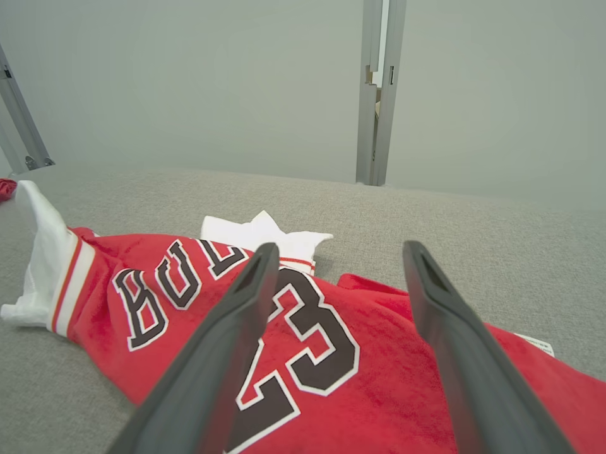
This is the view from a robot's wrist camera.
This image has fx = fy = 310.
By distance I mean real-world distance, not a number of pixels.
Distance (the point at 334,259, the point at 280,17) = 57.0 centimetres
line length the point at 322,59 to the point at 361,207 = 41.4 centimetres
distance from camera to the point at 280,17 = 62.8 centimetres
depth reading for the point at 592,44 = 48.6 centimetres
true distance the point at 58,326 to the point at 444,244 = 33.2 centimetres
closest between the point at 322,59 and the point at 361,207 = The point at 361,207
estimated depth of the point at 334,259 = 29.5 centimetres
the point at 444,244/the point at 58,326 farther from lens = The point at 444,244
